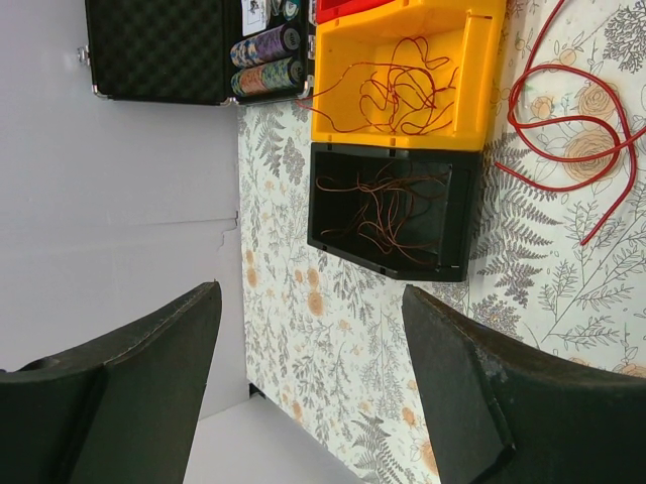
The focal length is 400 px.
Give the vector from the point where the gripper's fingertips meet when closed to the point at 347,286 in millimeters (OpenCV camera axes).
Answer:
(46, 39, 398)

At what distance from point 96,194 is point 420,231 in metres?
0.52

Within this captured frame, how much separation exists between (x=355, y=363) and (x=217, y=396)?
40.6cm

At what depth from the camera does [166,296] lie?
73.2 centimetres

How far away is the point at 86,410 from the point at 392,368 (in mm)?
475

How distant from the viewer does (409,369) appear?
0.48 m

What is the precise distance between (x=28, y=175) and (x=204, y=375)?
0.61 meters

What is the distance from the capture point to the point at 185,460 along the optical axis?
0.371 feet

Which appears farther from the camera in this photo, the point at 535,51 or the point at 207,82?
the point at 207,82

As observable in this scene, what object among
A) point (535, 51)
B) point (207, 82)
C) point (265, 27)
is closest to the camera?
point (535, 51)

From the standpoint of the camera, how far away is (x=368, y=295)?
20.37 inches

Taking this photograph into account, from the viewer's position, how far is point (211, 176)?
29.30 inches

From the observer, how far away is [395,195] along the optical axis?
1.482 ft

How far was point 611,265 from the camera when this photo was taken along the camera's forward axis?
29.9cm

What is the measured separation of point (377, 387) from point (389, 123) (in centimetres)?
33.8

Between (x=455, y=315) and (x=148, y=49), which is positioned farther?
(x=148, y=49)

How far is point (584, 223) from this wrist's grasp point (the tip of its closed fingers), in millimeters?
269

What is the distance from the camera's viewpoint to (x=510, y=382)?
0.07 meters

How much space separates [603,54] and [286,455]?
28.32 inches

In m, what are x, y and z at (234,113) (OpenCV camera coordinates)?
(-0.151, -0.249, 0.743)

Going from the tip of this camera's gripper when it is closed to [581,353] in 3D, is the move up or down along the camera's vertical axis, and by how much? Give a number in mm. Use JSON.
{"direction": "down", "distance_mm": 71}

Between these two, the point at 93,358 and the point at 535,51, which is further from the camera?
the point at 535,51

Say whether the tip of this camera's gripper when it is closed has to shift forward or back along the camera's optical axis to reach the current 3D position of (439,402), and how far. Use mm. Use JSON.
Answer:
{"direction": "back", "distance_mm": 43}

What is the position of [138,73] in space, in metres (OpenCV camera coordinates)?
(-0.274, -0.268, 0.610)

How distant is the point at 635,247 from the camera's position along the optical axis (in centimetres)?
28.5

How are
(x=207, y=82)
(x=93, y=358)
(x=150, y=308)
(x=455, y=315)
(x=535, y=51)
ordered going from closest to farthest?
1. (x=93, y=358)
2. (x=455, y=315)
3. (x=535, y=51)
4. (x=207, y=82)
5. (x=150, y=308)

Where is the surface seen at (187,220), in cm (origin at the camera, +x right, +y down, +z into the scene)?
(-23.6, -4.7, 73.1)
